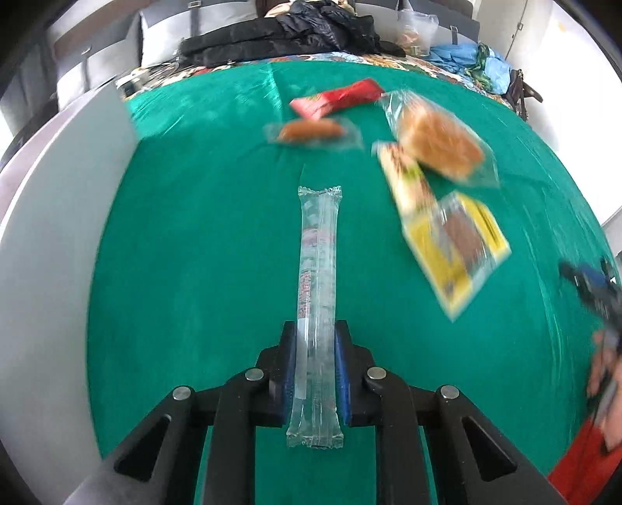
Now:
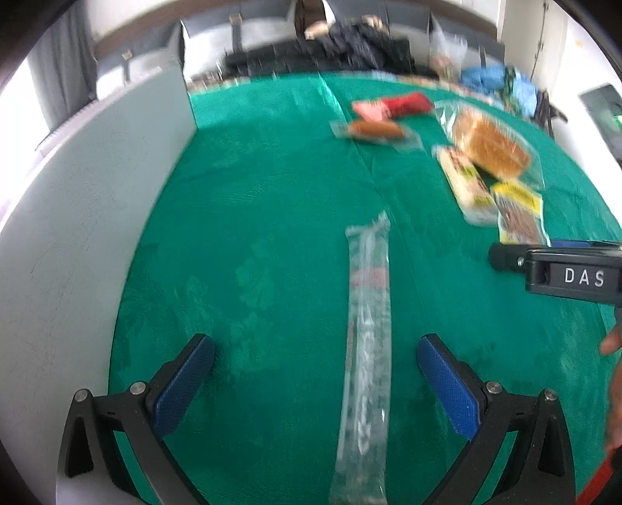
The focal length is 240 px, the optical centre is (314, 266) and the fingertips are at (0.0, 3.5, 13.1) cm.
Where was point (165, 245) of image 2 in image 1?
[114, 274]
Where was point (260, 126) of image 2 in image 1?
[197, 133]
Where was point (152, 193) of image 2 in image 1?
[100, 220]
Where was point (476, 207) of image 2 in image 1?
[415, 215]
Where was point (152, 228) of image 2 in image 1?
[103, 258]
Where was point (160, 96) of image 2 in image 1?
[100, 118]
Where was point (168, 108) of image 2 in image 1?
[106, 129]
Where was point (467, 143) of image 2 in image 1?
[410, 140]
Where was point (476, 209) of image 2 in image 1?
[415, 217]
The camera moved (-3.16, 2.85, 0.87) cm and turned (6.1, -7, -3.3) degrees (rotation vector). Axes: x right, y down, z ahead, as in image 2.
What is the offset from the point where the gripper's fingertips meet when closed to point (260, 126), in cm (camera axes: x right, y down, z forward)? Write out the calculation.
In image 1: (197, 133)
Lens distortion: too large to triangulate
Depth by eye ≈ 23.1 cm
Right of the camera ≈ -6.0 cm
Down from the camera ≈ -15.6 cm
From the fingertips = (right, down, depth) − fingertips = (-6.0, -15.6, 23.1) − (0.0, 3.5, 13.1) = (-6.0, -19.1, 10.0) cm
Between the fingers? no
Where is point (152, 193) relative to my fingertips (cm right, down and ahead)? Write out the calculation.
In image 1: (100, 220)
Lens distortion: too large to triangulate
Depth by eye ≈ 16.3 cm
Right of the camera ≈ -13.8 cm
Down from the camera ≈ -6.2 cm
From the fingertips = (right, down, depth) − fingertips = (-13.8, -6.2, 16.3) − (0.0, 3.5, 13.1) = (-13.8, -9.7, 3.2) cm
Between the fingers? no
